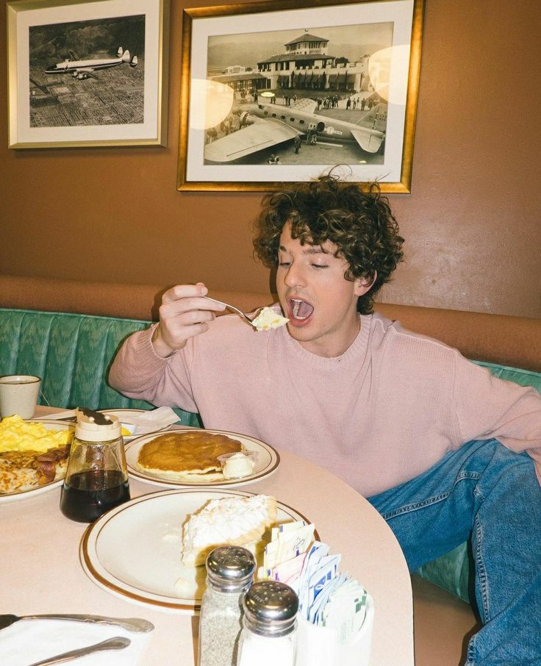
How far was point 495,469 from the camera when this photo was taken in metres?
1.35

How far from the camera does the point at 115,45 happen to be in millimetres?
2541

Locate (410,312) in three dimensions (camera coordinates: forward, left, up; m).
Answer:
(2.01, -0.54, 0.08)

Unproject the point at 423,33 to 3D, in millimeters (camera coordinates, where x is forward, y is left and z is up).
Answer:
(2160, -636, 1249)

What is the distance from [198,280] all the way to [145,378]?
1.05m

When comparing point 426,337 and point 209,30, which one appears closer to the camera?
point 426,337

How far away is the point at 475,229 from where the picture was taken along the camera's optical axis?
2203 mm

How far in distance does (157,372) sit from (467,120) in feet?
5.38

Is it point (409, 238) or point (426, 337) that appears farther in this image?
point (409, 238)

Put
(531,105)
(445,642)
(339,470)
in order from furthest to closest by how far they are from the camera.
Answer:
(531,105) > (339,470) > (445,642)

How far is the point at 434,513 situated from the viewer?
57.4 inches

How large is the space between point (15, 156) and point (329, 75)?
69.8 inches

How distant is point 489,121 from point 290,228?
3.45 ft

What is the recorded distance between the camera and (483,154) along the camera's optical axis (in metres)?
2.16

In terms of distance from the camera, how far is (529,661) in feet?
3.03

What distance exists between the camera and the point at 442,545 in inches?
58.9

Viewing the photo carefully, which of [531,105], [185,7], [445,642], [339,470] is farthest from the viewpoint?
[185,7]

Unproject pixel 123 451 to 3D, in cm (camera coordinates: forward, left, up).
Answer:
(92, 26, -21)

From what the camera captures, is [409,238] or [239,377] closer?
[239,377]

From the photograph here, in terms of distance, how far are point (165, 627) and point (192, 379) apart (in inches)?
45.3

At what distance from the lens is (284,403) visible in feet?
5.49

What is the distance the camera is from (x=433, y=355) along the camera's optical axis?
1.62 meters

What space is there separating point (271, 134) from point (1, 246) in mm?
1674
